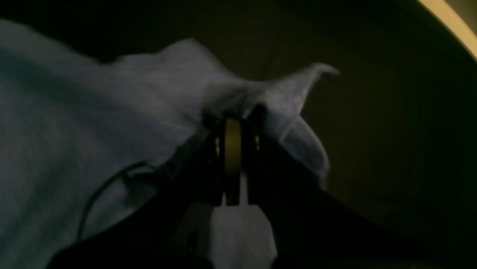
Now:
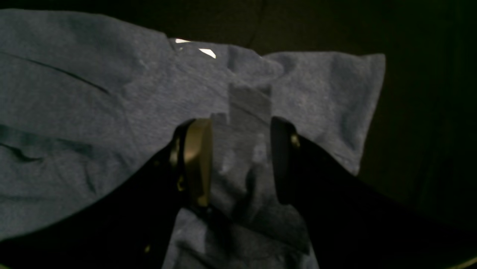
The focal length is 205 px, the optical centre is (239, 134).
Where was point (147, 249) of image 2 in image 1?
on the gripper
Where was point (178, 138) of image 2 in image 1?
on the gripper
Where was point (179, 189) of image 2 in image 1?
on the gripper
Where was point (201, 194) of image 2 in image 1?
on the gripper
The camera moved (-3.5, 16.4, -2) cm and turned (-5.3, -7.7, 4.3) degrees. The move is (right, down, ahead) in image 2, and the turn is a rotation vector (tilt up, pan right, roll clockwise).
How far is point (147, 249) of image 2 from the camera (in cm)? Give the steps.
In image 1: it moves with the camera, so can't triangulate
Estimated depth ≈ 6.5 cm
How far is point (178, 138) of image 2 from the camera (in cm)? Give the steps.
In image 1: it moves with the camera, so can't triangulate
Estimated depth ≈ 8.1 cm
